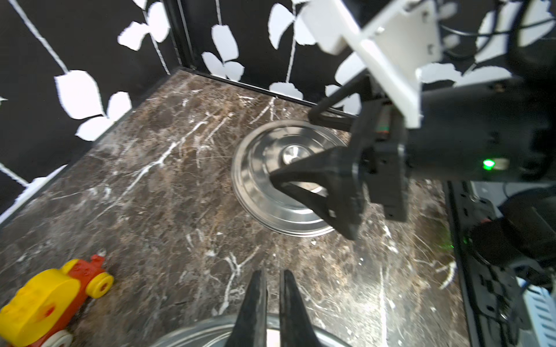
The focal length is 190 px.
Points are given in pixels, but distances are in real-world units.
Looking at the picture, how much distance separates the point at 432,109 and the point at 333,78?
0.462m

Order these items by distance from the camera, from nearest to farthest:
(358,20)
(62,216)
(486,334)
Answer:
1. (358,20)
2. (486,334)
3. (62,216)

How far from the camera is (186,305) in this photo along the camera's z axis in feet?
0.880

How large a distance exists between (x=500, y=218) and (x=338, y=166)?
14.53 inches

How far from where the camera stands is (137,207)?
13.36 inches

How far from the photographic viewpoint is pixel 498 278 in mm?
297

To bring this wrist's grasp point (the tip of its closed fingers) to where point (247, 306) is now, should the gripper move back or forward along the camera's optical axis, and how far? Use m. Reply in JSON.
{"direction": "back", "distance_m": 0.026}

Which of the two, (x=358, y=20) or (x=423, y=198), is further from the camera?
(x=423, y=198)

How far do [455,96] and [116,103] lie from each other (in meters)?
0.602

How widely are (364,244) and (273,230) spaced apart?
0.155 metres

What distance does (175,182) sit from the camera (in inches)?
14.58

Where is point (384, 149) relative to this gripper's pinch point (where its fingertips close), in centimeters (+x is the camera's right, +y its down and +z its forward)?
(5.9, -6.0, 0.8)

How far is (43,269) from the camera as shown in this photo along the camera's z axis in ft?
0.917

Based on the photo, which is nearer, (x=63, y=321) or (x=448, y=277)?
(x=63, y=321)

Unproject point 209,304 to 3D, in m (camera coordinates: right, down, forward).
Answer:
(-0.089, 0.178, 0.270)

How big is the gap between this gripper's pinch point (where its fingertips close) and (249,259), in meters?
0.229

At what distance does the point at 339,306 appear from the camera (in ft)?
0.911

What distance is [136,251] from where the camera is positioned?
30.1 centimetres

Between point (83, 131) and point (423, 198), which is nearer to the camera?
point (423, 198)

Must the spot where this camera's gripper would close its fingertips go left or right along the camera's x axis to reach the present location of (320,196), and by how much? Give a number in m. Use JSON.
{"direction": "right", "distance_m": 0.037}

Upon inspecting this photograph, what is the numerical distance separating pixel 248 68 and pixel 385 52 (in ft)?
1.806

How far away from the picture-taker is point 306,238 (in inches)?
12.92

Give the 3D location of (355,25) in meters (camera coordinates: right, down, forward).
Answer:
(0.042, -0.069, 0.100)

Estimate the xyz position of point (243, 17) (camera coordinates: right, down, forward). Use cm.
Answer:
(-7.5, -35.8, 49.2)

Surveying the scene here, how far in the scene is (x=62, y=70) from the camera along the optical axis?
353 mm

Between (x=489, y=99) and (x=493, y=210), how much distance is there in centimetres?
40.5

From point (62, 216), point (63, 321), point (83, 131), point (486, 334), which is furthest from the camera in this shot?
point (83, 131)
